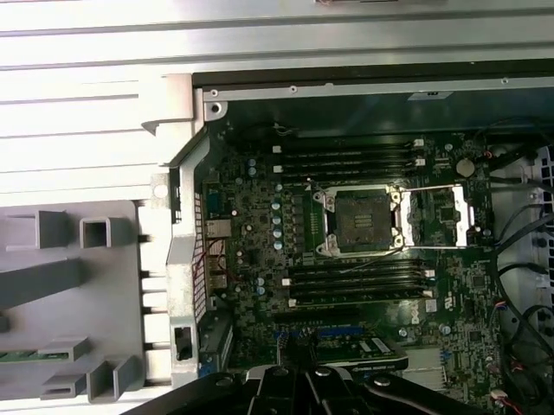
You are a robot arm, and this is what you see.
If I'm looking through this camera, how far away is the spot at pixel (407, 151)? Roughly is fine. I'd say 0.36m.
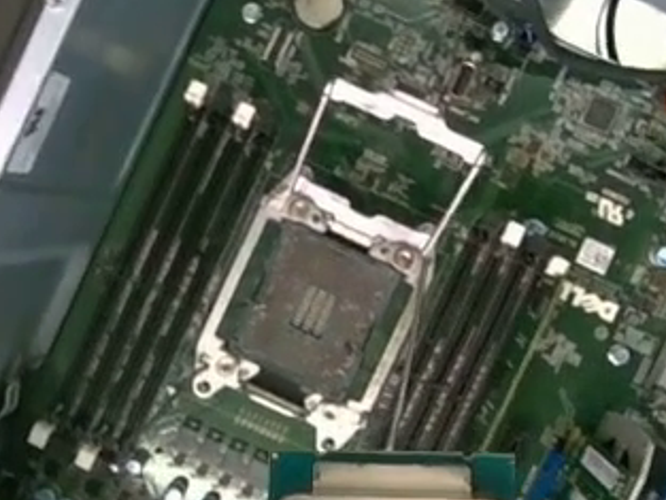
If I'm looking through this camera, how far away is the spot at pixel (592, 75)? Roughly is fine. I'd say 0.34m.
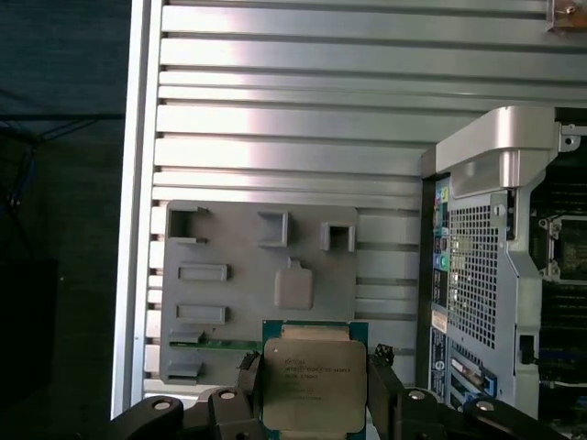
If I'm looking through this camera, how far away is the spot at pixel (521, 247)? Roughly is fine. I'd say 0.26m.
